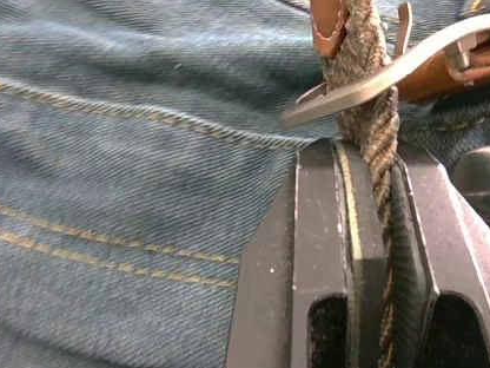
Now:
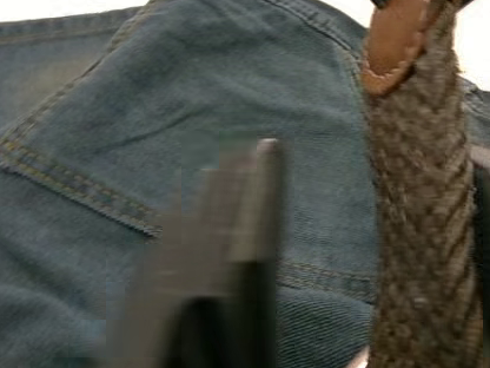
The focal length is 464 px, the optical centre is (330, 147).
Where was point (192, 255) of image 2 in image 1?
on the gripper
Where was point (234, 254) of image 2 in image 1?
on the gripper
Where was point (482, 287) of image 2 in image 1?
on the gripper
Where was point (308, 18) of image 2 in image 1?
out of view
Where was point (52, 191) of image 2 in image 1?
out of view
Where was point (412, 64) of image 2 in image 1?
moved
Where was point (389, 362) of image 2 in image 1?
on the gripper
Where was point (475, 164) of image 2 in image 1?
on the gripper
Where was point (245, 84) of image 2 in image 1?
out of view
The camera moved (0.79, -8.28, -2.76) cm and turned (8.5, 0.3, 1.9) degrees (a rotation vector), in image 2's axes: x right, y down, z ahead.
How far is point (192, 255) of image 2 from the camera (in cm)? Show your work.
Same point in image 1: it moves with the camera, so can't triangulate
Estimated depth ≈ 6.1 cm
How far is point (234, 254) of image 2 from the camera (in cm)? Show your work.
Same point in image 1: it moves with the camera, so can't triangulate
Estimated depth ≈ 6.0 cm
